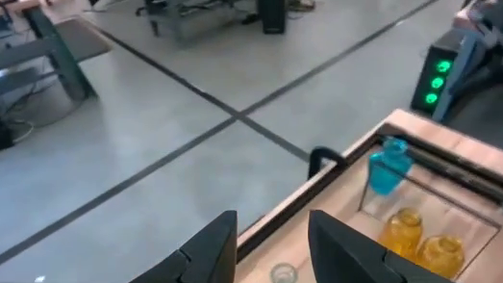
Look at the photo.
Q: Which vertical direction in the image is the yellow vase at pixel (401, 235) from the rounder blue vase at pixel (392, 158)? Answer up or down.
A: Down.
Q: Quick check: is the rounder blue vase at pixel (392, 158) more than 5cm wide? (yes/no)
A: Yes.
